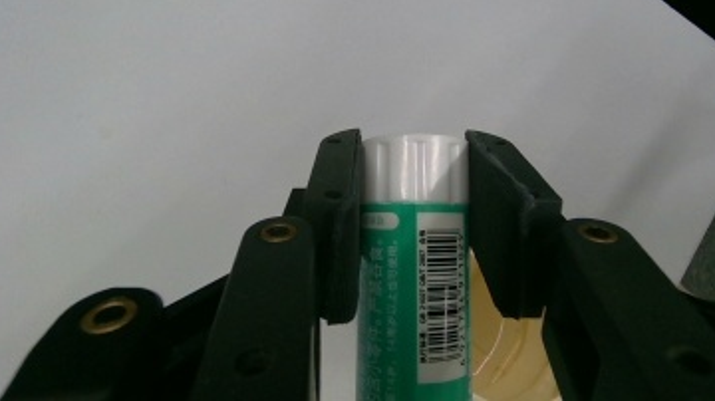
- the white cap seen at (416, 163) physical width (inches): 0.5
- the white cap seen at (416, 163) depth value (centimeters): 8.3
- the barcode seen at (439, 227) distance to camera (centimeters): 8.0
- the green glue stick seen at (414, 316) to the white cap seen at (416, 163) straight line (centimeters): 2.8
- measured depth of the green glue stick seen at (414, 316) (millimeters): 74
